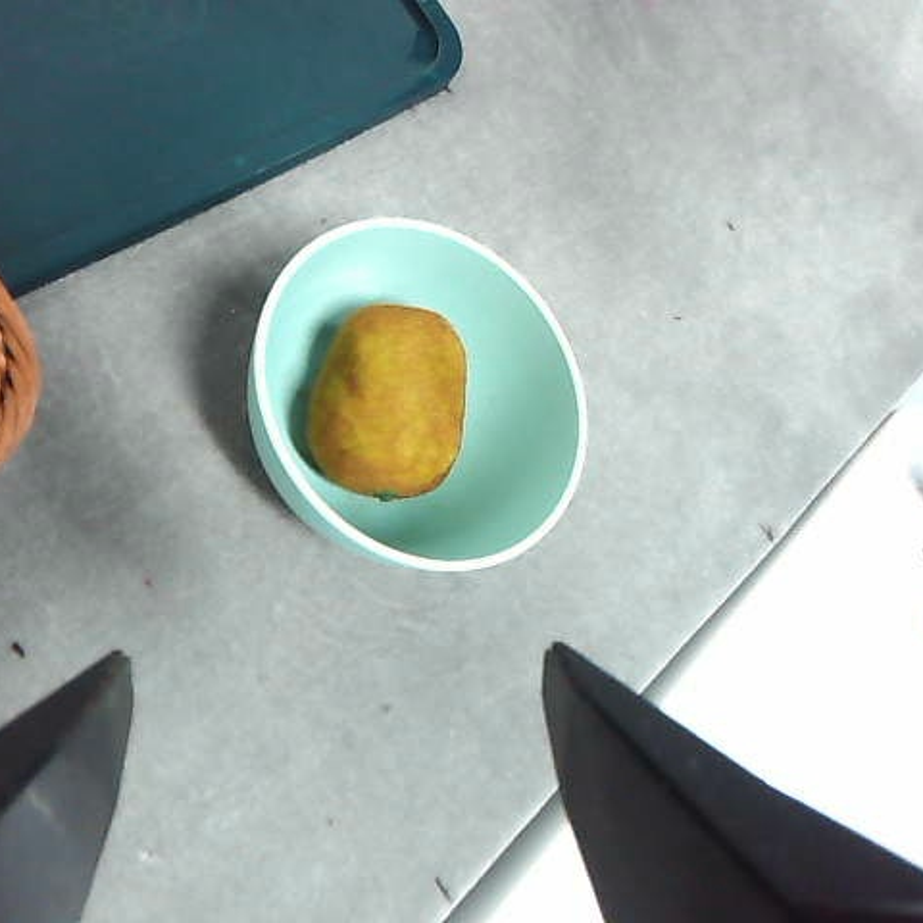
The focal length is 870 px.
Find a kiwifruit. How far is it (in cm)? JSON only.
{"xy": [385, 402], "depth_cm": 28.6}
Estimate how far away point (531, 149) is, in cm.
40.9
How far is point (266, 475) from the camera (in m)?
0.312
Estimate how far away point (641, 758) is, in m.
0.089
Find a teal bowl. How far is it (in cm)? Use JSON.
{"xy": [531, 452], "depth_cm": 31.3}
